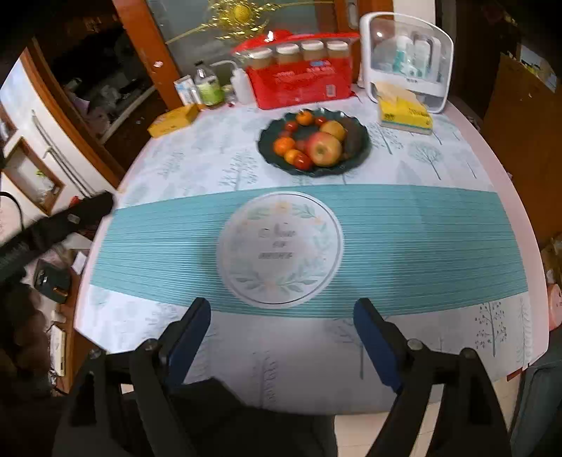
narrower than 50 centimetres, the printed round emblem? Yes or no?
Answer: yes
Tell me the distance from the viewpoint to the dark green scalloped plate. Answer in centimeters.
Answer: 37.2
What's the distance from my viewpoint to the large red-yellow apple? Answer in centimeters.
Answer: 35.2
